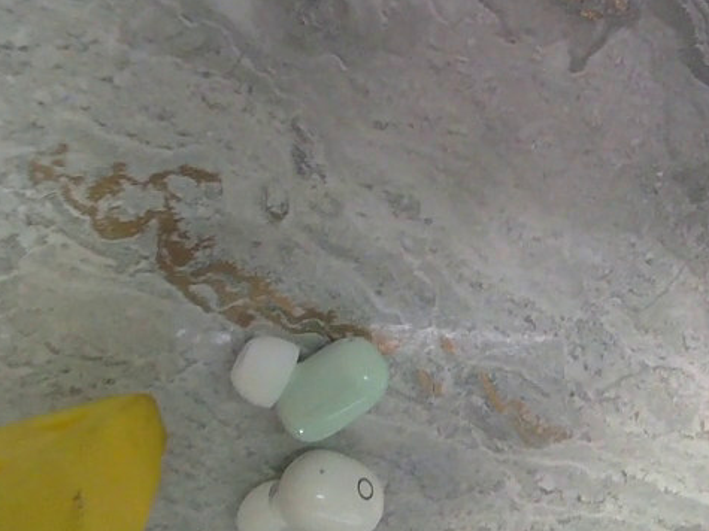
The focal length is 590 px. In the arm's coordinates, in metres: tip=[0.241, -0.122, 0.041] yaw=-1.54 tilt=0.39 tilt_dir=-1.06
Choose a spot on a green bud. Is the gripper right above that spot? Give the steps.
Green bud: at (332, 387)
Going straight down, the gripper lands at: (402, 335)
Offset right in the picture ≈ -0.016 m
Offset up in the picture ≈ -0.002 m
Picture right, in the arm's axes = (cos(yaw), sin(yaw)) = (cos(-1.54), sin(-1.54)) = (0.031, -1.000)
Picture up, in the arm's axes = (-sin(yaw), cos(yaw)) = (1.000, 0.031)
Move = offset right × picture right + offset up × picture up = -0.016 × (0.031, -1.000) + (-0.002) × (1.000, 0.031) = (-0.002, 0.016) m
New position = tip + move = (0.241, -0.122) + (-0.002, 0.016) = (0.239, -0.106) m
Length of the move = √((-0.002)² + 0.016²) = 0.016 m
Lined up (within 0.02 m)? 0.016 < 0.02, so yes
